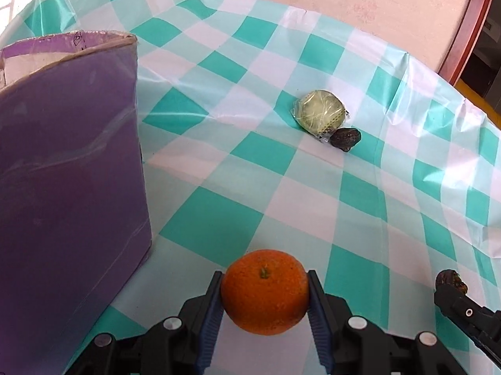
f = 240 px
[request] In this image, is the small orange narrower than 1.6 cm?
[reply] No.
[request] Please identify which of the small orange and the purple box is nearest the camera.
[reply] The purple box.
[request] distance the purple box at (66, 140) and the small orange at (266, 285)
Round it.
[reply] Approx. 9 cm.
